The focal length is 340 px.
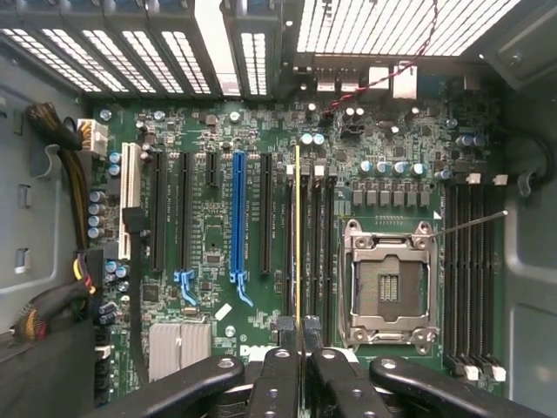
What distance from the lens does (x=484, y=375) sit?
0.252 metres

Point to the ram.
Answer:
(297,244)

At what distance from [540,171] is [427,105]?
91 mm

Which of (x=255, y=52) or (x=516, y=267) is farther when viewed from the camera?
(x=516, y=267)

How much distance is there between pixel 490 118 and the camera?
0.885 feet

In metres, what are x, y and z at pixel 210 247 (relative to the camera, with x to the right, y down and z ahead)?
(-0.052, 0.026, 0.263)

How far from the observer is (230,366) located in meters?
0.098

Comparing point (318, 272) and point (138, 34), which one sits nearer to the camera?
point (138, 34)

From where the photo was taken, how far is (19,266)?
0.201 m

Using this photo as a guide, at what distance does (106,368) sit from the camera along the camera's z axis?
255mm

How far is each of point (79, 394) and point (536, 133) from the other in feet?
1.164

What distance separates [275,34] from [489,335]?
0.262 m

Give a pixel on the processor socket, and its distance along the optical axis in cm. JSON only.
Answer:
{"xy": [389, 278], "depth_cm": 26.2}

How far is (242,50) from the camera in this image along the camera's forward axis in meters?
0.190

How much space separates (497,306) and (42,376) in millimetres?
311

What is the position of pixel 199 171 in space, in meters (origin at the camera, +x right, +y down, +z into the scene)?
(-0.060, -0.032, 0.264)

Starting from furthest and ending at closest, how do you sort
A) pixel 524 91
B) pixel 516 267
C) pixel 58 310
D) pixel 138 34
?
pixel 516 267
pixel 524 91
pixel 58 310
pixel 138 34

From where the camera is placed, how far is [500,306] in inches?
10.45

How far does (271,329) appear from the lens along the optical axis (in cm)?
26.1
